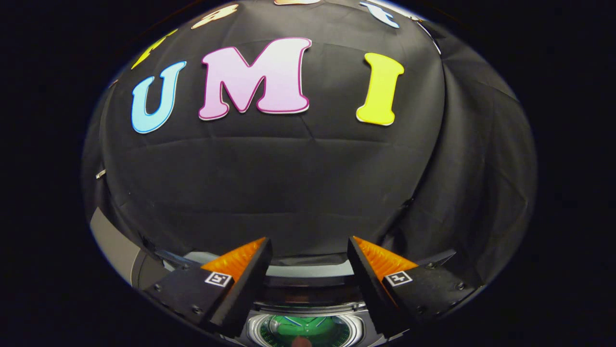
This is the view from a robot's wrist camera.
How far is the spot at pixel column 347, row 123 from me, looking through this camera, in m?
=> 0.453
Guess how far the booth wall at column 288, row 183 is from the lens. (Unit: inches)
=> 20.9
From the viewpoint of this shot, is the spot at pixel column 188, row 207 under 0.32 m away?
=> Nope.
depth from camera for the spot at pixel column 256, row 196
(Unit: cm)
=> 54.0
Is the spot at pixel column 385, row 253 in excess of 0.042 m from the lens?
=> Yep.
